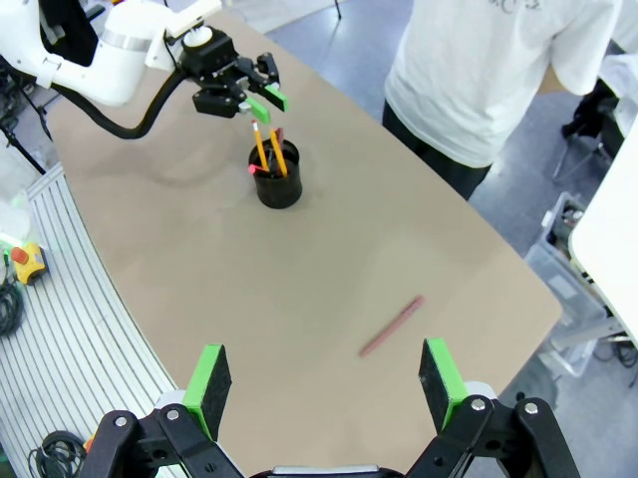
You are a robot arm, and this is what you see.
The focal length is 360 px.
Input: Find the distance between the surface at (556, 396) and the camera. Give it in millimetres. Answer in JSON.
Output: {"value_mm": 1327}
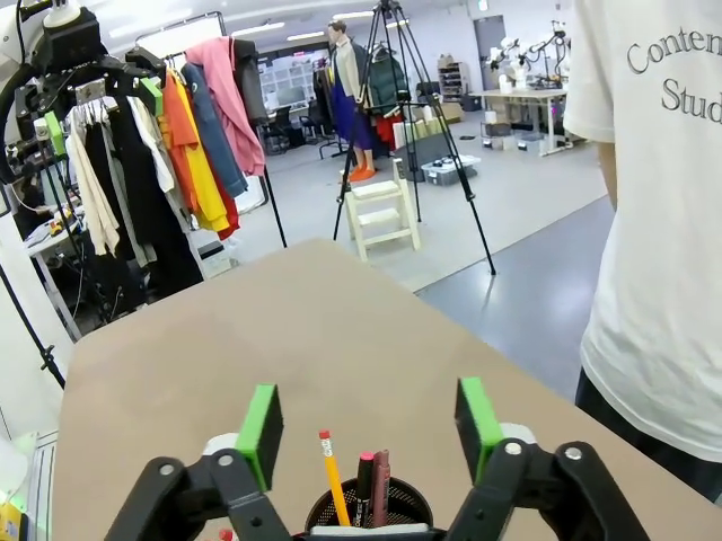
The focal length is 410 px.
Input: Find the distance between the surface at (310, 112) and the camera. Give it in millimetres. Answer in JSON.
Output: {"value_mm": 5766}
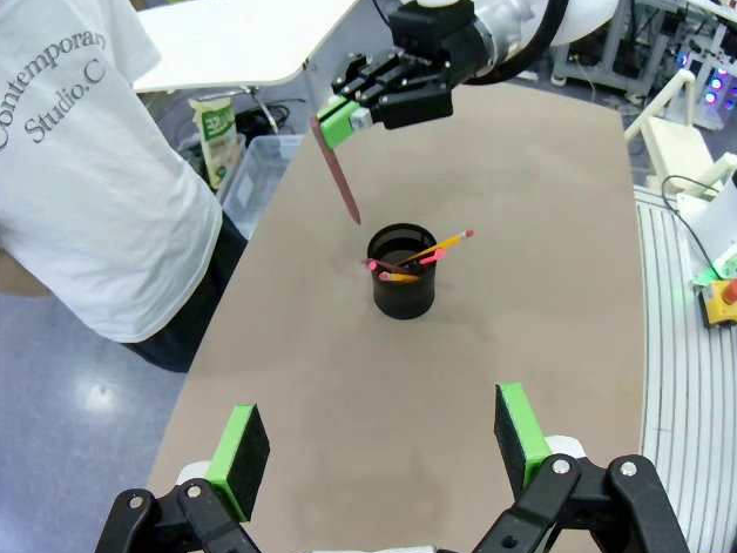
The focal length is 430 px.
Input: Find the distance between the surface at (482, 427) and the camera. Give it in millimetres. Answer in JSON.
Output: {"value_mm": 474}
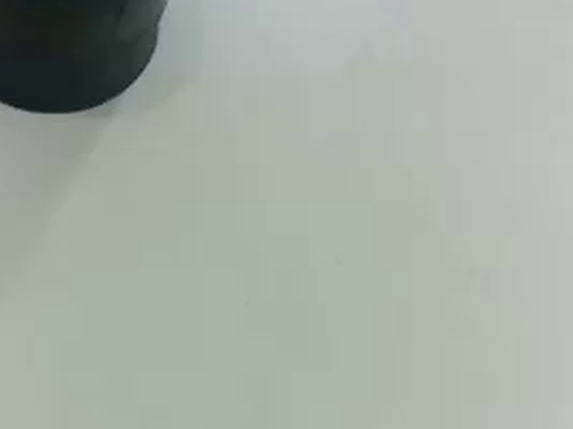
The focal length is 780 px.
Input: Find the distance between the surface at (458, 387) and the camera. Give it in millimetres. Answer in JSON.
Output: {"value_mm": 301}
